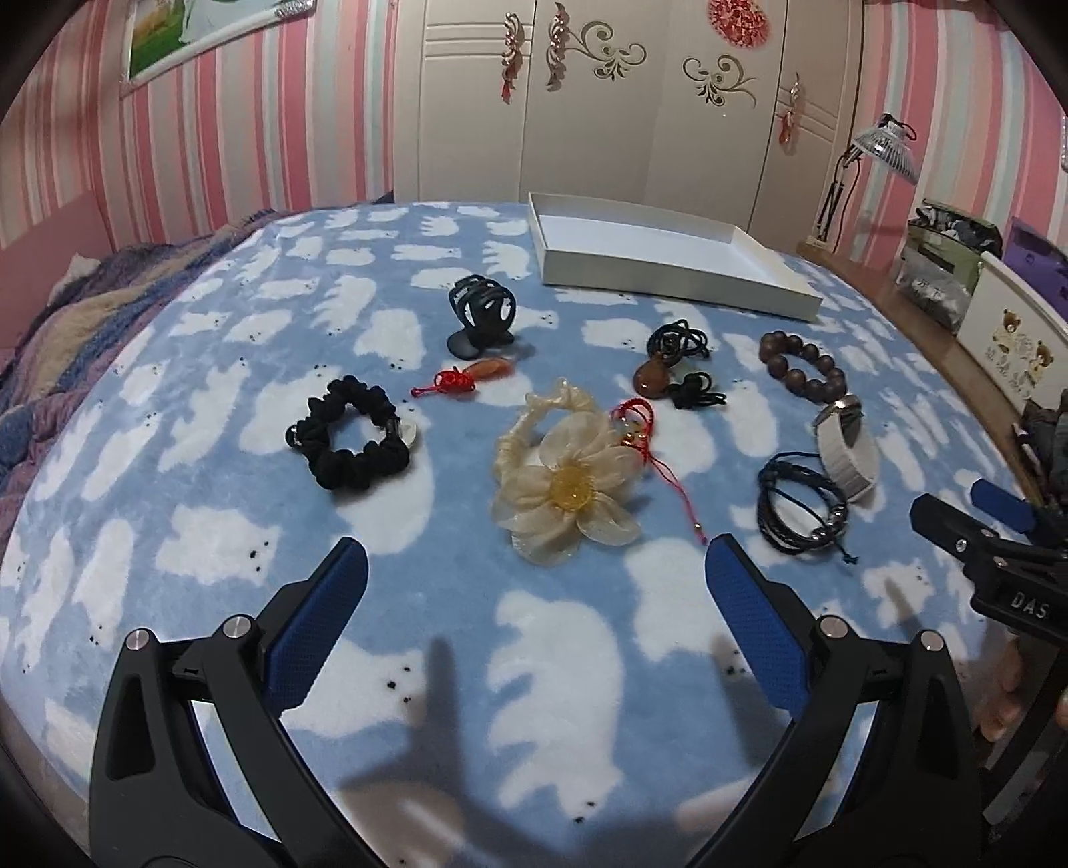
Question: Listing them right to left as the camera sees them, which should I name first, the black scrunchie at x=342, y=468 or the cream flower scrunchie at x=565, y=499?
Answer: the cream flower scrunchie

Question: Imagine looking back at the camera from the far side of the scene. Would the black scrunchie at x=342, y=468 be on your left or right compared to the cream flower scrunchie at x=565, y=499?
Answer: right

